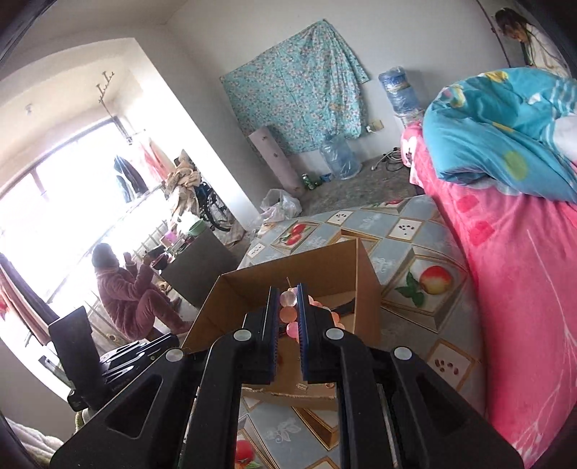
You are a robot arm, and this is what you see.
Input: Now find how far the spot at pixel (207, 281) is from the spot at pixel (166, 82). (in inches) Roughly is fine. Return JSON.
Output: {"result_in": 70}
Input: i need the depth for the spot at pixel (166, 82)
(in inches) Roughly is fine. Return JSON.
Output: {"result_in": 54}
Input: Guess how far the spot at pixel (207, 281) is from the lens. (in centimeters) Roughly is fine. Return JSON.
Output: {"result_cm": 169}
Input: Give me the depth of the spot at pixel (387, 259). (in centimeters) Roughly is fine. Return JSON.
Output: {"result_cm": 38}
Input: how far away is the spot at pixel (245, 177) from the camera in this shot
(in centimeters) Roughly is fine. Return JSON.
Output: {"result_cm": 199}
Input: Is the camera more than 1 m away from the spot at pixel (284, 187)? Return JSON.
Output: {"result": true}
